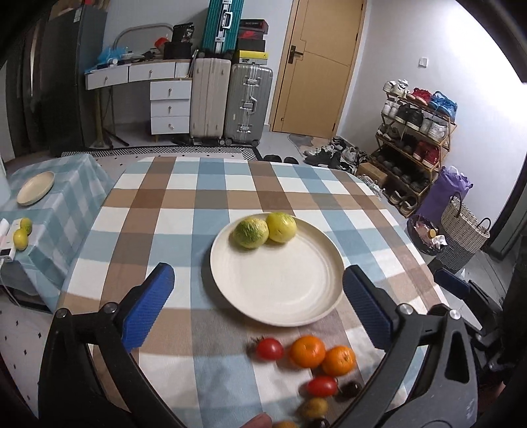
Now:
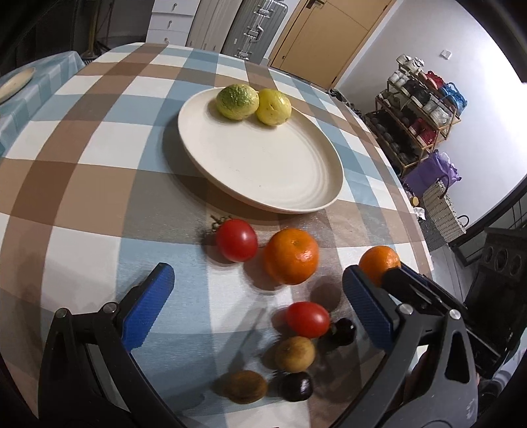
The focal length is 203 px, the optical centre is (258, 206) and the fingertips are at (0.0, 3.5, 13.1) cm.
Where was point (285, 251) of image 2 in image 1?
[300, 353]
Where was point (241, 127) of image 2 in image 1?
[259, 253]
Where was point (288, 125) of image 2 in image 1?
[296, 236]
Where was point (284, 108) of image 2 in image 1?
[289, 229]
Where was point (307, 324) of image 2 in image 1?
[321, 390]
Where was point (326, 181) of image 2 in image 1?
[333, 279]
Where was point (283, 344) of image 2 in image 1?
[305, 404]
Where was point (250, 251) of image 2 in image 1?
[278, 355]
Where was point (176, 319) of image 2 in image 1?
[238, 398]
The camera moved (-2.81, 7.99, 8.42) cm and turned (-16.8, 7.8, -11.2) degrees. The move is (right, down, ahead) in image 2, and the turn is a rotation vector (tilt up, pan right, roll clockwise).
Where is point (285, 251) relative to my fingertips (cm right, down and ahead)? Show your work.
Same point in image 1: (300, 353)
Lens distortion: too large to triangulate
Depth by eye ~ 14.8 cm
Right of the camera = (x - centre x) * depth / focal length = (285 - 258) * 14.8 / 203 = 2.0 cm
Down from the camera = (y - centre y) * depth / focal length = (251 - 206) * 14.8 / 203 = 3.3 cm
Offset = (right, down, depth) - fingertips = (2.0, 3.3, 14.8) - (0.0, 3.5, 13.1) = (2.0, -0.2, 1.7) cm
Between the fingers? no
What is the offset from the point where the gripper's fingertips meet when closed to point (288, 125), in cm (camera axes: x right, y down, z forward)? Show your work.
Same point in image 1: (296, 236)
Lens distortion: too large to triangulate
Depth by eye ~ 30.3 cm
Right of the camera ~ 4.7 cm
Down from the camera ~ -12.8 cm
Offset = (right, down, depth) - fingertips = (4.7, -12.8, 30.3) - (0.0, 3.5, 13.1) = (4.7, -16.3, 17.2) cm
Between the fingers? no
